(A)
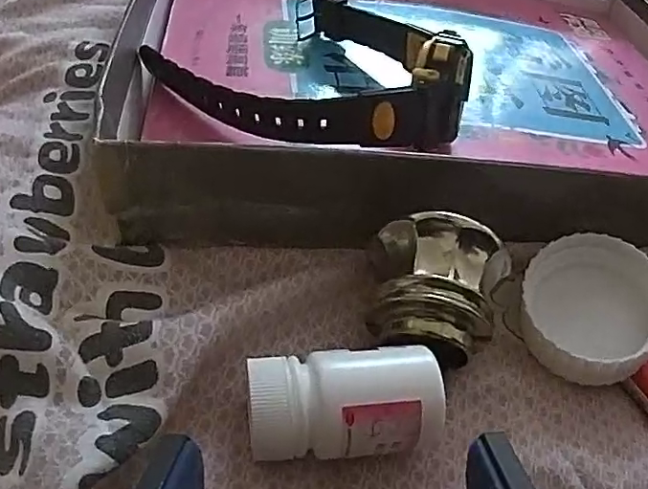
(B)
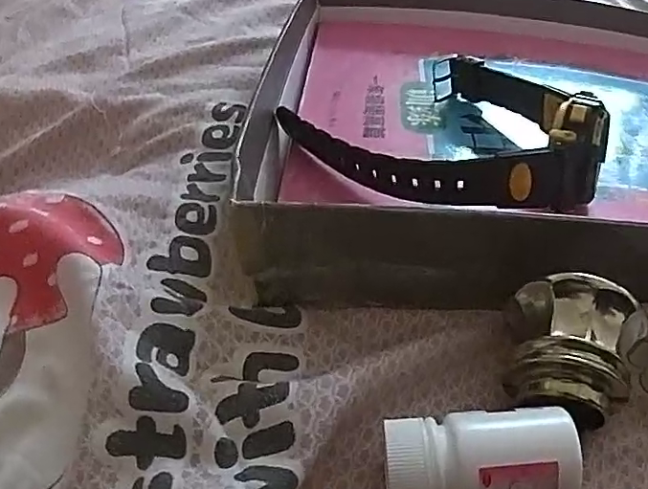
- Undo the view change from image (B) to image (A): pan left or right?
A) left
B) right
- A
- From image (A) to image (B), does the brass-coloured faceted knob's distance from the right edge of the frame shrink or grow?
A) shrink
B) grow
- A
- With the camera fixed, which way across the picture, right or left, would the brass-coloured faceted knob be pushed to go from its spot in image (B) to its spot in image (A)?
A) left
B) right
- A
